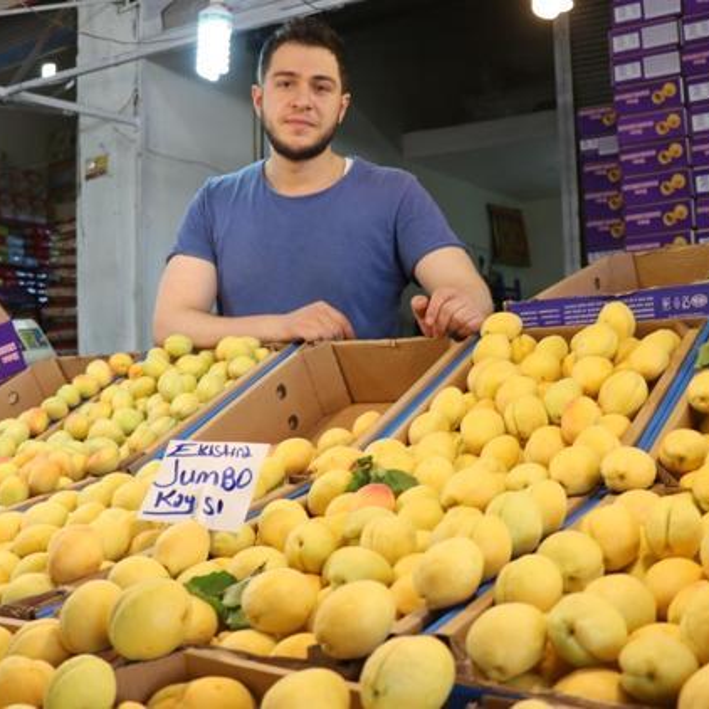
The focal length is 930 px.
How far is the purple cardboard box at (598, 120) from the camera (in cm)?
519.9
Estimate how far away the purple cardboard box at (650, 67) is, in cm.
448.0
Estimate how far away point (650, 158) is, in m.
4.46
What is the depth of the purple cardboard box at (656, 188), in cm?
446.1
